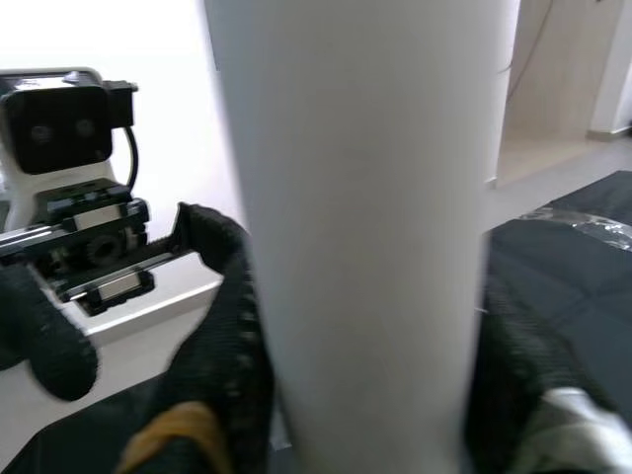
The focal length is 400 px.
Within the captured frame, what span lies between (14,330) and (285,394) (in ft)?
0.41

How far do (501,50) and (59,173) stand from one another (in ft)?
0.66

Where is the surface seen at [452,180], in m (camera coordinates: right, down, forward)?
(0.020, -0.008, 0.061)

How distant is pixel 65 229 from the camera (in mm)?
182

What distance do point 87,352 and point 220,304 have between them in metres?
0.09

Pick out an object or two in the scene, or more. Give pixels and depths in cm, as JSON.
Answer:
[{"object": "leg", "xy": [355, 228], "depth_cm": 5.7}]

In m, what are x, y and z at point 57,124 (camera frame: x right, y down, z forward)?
(-0.122, -0.051, 0.184)

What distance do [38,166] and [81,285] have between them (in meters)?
0.06

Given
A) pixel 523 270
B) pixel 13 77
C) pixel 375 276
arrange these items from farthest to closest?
pixel 523 270 > pixel 13 77 > pixel 375 276

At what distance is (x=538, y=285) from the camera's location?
0.39 meters

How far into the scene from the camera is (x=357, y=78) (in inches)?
2.21

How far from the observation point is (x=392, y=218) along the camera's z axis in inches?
2.27

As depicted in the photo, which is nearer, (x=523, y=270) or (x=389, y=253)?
(x=389, y=253)

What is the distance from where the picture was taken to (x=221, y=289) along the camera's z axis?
0.228ft

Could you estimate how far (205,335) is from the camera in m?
0.06

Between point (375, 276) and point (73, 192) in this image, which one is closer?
point (375, 276)

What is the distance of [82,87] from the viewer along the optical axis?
0.606 ft

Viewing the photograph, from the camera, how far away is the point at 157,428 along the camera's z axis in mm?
60
